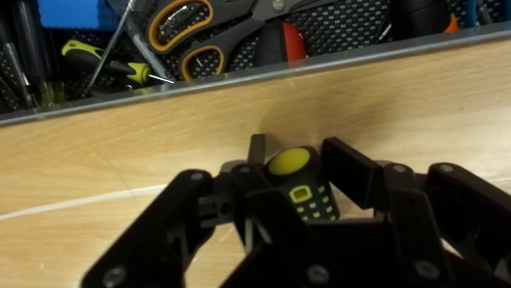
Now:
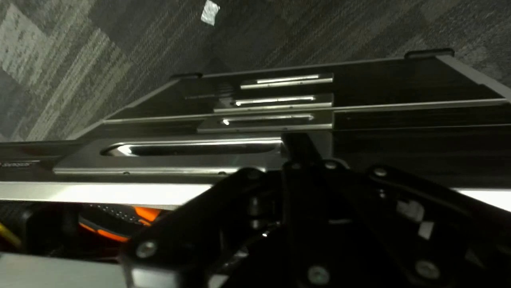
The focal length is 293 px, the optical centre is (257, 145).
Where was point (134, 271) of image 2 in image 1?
on the gripper
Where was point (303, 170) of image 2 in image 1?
on the gripper
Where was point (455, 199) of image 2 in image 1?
on the gripper
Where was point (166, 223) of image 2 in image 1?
on the gripper
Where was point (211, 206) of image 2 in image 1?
on the gripper
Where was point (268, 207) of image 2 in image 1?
on the gripper
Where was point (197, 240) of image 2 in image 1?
on the gripper
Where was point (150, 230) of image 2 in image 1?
on the gripper
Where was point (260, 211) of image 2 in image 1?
on the gripper
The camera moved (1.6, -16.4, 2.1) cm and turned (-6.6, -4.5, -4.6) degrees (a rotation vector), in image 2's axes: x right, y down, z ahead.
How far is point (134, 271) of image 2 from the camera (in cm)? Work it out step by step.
Same point in image 1: it moves with the camera, so can't triangulate
Depth by eye: about 7.3 cm
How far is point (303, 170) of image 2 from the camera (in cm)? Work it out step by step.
Same point in image 1: it moves with the camera, so can't triangulate
Depth by eye: about 12.3 cm
